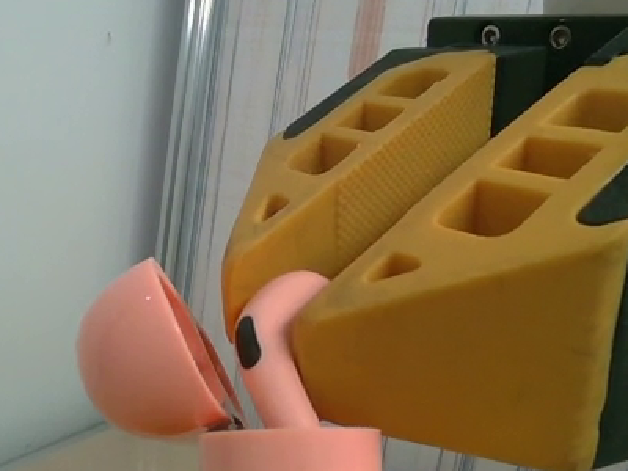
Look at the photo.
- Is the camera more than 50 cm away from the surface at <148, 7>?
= Yes.
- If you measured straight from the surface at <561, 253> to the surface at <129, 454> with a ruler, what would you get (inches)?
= 30.9
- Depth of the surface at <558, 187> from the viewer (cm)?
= 7.6
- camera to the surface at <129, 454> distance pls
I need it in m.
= 0.752
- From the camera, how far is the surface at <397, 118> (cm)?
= 10.4
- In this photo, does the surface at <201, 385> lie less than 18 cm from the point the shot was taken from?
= Yes.
